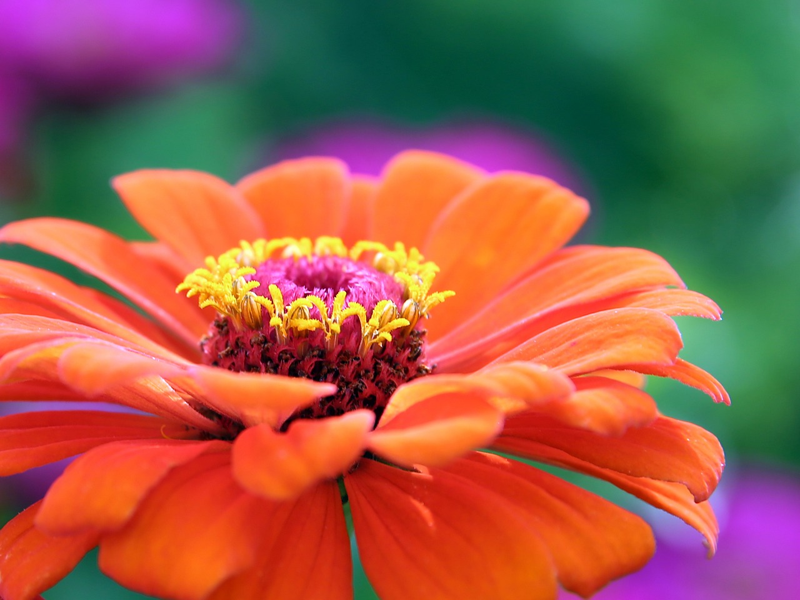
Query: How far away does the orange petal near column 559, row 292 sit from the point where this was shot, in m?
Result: roughly 0.13 metres
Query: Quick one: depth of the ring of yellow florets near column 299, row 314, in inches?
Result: roughly 5 inches
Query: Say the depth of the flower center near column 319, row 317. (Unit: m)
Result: roughly 0.12 metres
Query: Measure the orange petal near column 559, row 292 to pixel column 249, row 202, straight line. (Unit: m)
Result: roughly 0.04 metres
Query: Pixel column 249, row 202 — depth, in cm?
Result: roughly 14 centimetres
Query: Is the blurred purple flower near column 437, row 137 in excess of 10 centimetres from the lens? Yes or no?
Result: yes
